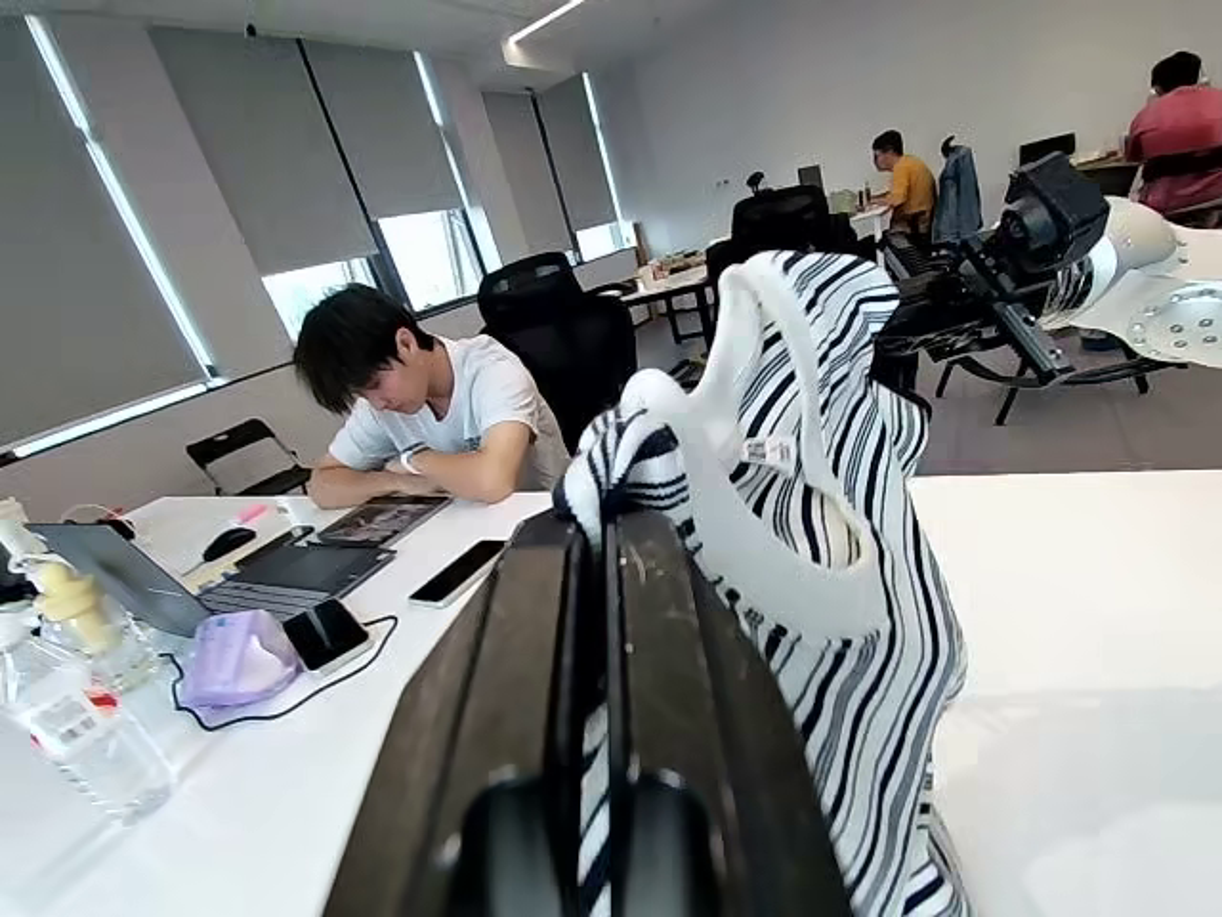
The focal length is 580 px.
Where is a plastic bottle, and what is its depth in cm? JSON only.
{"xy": [52, 698], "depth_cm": 50.1}
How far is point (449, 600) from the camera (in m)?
0.78
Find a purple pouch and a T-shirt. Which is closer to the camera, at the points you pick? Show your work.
Purple pouch: at (243, 663), depth ≈ 66.6 cm
T-shirt: at (493, 386), depth ≈ 111.5 cm
Comparison: 66.6 < 111.5
Closer to the camera: purple pouch
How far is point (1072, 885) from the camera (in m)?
0.32
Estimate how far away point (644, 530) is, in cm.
8.0
